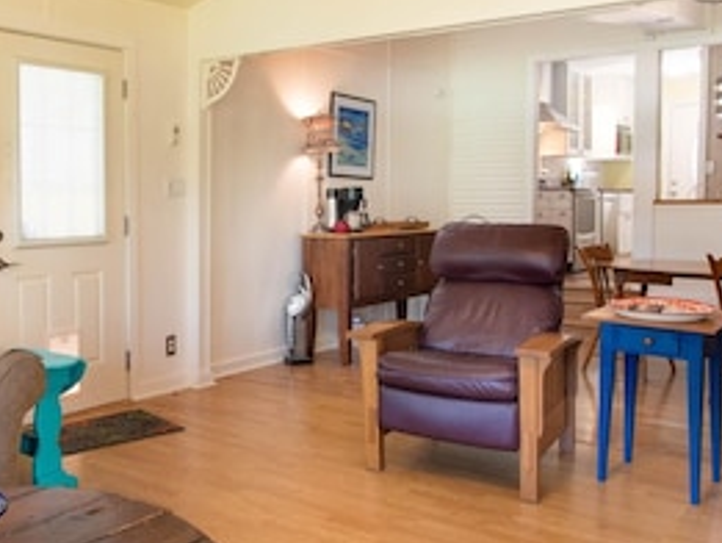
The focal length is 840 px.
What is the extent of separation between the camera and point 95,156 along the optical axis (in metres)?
4.60

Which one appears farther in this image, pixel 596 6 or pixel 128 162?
pixel 128 162

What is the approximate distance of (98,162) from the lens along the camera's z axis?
461 centimetres

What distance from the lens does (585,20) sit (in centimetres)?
724

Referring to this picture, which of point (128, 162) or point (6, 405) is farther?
point (128, 162)

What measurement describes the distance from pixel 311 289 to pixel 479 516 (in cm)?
314

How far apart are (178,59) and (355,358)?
2.48 metres

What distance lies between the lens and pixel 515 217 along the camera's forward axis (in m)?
7.68

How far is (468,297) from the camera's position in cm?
413

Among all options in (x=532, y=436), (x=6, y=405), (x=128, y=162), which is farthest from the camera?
(x=128, y=162)

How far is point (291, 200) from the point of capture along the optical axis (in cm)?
625

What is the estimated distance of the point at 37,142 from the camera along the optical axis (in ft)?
14.0

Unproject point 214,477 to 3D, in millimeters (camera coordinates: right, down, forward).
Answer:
(-648, 892, 3577)

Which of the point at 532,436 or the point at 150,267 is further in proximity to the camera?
the point at 150,267

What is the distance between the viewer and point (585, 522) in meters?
3.27

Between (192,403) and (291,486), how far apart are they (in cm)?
151

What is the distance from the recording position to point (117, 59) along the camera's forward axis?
15.3 ft

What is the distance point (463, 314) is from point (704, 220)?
3.80 meters

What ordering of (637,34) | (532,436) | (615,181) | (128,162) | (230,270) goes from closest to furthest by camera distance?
(532,436), (128,162), (230,270), (637,34), (615,181)

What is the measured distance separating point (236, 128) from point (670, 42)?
371cm

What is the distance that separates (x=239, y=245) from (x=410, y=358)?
2.37 m

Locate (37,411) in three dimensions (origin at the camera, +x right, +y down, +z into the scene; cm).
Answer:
(-125, 54, 307)

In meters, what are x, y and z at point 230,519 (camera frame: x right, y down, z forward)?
(-0.50, 0.93, 3.12)
